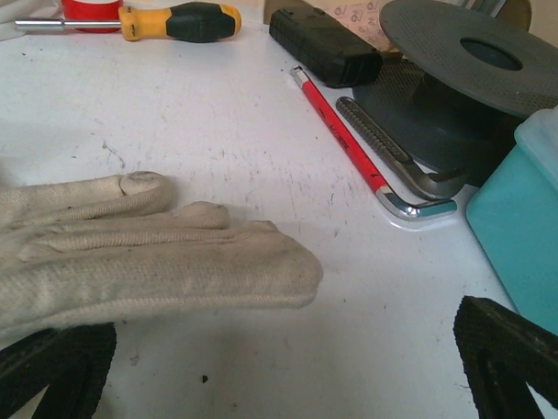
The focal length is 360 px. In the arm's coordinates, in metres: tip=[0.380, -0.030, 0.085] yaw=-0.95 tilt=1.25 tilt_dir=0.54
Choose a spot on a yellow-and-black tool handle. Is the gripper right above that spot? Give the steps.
Yellow-and-black tool handle: at (190, 21)
Going straight down, the gripper lands at: (236, 398)
Error right in the image: about -0.072 m
Error up in the image: about 0.288 m
Image right, in the arm's axes = (cos(yaw), sin(yaw)) = (cos(-0.95), sin(-0.95)) = (0.582, -0.813)
Image up, in the arm's axes = (-sin(yaw), cos(yaw)) = (0.813, 0.582)
Move = error right * image right + error up * image up = -0.072 * (0.582, -0.813) + 0.288 * (0.813, 0.582) = (0.192, 0.226) m
New position = tip + move = (0.380, -0.030) + (0.192, 0.226) = (0.572, 0.196) m
Distance to move = sqrt(0.192^2 + 0.226^2) = 0.297 m
Lined up (within 0.02 m)? 0.297 >= 0.02, so no
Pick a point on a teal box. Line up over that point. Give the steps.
Teal box: at (518, 216)
Going straight down, the gripper lands at: (236, 398)
Error right in the image: about 0.150 m
Error up in the image: about 0.092 m
Image right, in the arm's axes = (cos(yaw), sin(yaw)) = (cos(-0.95), sin(-0.95)) = (0.582, -0.813)
Image up, in the arm's axes = (-sin(yaw), cos(yaw)) = (0.813, 0.582)
Move = error right * image right + error up * image up = 0.150 * (0.582, -0.813) + 0.092 * (0.813, 0.582) = (0.162, -0.068) m
New position = tip + move = (0.380, -0.030) + (0.162, -0.068) = (0.542, -0.098) m
Distance to move = sqrt(0.162^2 + (-0.068)^2) = 0.176 m
Lined up before the move (within 0.02 m)? 0.176 >= 0.02, so no
